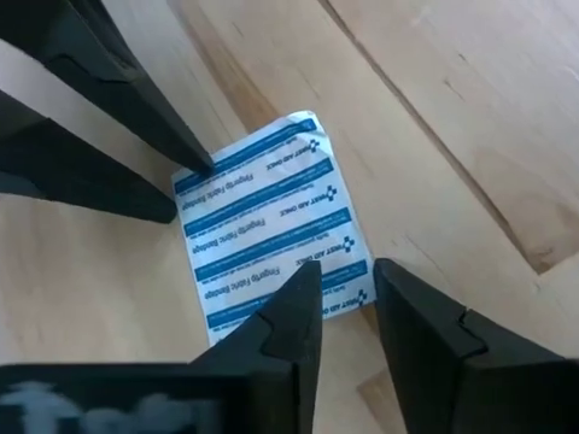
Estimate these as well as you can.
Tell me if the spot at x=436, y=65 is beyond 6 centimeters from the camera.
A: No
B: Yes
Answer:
B
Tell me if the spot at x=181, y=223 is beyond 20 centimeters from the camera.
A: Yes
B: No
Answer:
B
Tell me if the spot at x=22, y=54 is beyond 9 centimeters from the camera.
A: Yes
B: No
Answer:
A
